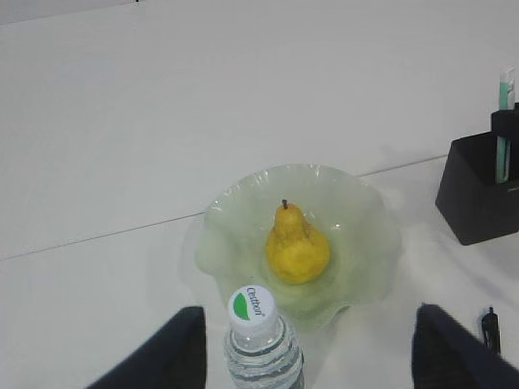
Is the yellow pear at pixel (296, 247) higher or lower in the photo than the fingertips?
In the photo, the yellow pear at pixel (296, 247) appears higher than the fingertips.

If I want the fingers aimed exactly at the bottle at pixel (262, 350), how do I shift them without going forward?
Left 1 inch / down 5 inches.

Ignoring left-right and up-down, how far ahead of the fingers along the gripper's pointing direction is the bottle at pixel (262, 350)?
About 7 inches.

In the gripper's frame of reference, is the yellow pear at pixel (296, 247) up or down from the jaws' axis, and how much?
It's 5 inches down in the gripper's frame.

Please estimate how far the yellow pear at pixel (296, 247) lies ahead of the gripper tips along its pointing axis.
About 13 inches.

